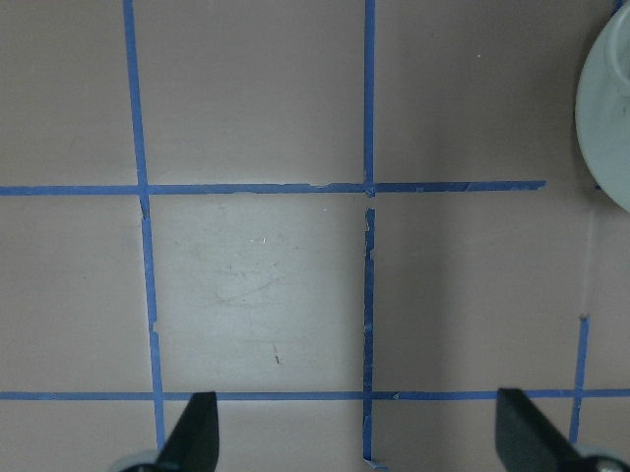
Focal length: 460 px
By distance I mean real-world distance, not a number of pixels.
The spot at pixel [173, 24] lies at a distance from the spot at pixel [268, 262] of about 0.259 m.
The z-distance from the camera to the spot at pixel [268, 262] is 0.495 m.
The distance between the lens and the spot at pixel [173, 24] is 0.450 m.
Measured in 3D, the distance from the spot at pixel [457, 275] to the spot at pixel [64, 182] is 0.432 m.
